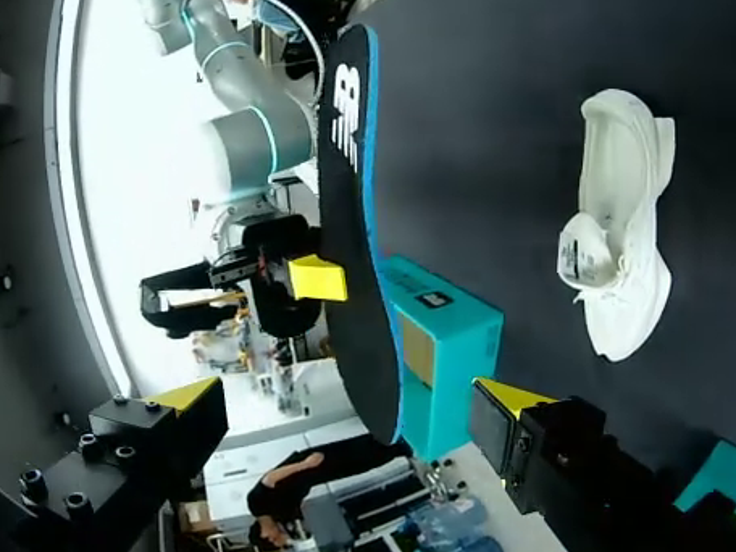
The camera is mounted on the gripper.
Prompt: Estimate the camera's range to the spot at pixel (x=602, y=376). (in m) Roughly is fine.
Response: It's about 0.37 meters away.

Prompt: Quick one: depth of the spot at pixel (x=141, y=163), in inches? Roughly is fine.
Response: 95 inches, roughly.

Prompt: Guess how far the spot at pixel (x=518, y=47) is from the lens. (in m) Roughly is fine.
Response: It's roughly 0.37 meters from the lens.

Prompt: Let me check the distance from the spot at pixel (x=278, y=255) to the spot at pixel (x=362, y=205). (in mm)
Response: They're about 123 millimeters apart.

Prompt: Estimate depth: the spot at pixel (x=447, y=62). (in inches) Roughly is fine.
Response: Close to 20 inches.

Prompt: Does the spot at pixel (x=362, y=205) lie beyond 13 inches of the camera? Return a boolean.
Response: False

